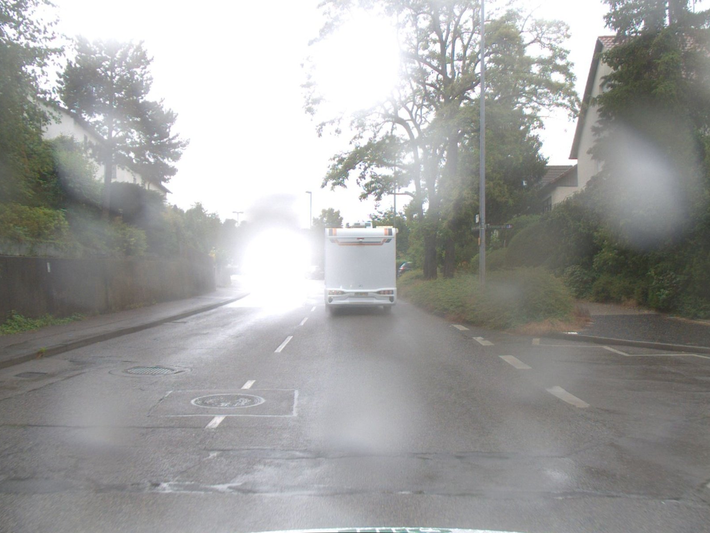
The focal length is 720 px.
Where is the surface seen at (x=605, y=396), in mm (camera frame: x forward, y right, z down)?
(8810, 3081, 1521)

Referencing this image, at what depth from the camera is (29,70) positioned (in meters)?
12.1

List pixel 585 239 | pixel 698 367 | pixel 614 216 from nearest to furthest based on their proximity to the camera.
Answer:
1. pixel 698 367
2. pixel 614 216
3. pixel 585 239

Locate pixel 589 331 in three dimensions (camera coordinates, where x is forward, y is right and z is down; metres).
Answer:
(15.73, 5.16, 1.35)

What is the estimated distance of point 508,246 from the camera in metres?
34.5

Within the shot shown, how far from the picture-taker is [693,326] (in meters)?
16.7

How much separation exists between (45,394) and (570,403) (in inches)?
244

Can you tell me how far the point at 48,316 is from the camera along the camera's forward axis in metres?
17.1

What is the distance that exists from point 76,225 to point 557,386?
644 inches

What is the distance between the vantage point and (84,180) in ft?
70.8

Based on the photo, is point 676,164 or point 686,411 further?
point 676,164

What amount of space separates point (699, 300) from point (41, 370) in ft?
51.0

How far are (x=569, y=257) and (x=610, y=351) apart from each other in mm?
13366

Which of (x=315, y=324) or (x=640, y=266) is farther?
(x=640, y=266)

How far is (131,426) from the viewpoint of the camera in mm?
6915

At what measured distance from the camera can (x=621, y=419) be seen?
7.45m

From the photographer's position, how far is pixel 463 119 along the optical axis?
84.0 feet

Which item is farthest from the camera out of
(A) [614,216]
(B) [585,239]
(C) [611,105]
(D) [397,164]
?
(D) [397,164]

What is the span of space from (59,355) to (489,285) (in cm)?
1250

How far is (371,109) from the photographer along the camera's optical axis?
35.4 metres

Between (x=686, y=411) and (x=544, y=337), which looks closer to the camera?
(x=686, y=411)

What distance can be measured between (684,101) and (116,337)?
53.3 ft

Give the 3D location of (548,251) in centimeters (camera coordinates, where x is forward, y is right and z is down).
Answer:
(3156, 855, -64)
